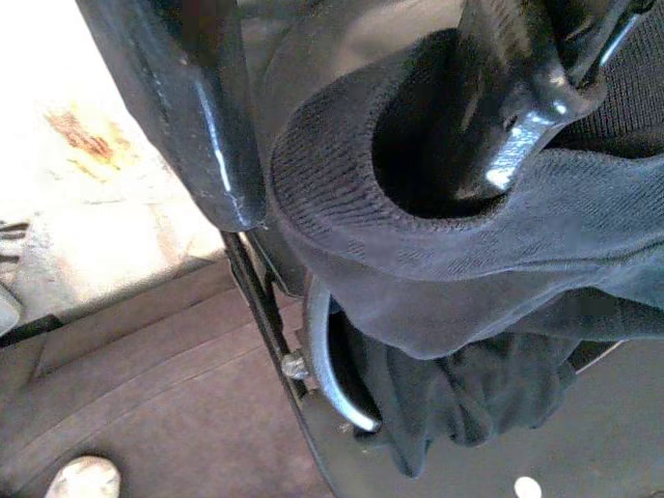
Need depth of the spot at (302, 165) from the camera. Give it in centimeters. 7.9
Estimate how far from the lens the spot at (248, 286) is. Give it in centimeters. 42.1
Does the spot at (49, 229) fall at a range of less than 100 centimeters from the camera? Yes.
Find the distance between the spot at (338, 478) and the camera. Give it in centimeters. 34.3
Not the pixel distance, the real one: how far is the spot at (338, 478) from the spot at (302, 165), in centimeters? 33.3
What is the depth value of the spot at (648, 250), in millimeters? 113
